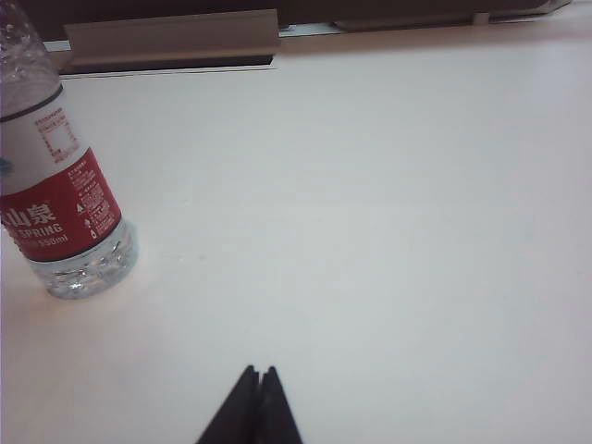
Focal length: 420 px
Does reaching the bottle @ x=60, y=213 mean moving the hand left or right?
left
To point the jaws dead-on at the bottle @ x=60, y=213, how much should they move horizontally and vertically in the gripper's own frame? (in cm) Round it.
left 13, down 4
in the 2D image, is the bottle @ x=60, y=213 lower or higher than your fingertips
higher
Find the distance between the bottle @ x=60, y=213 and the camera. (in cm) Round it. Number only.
25
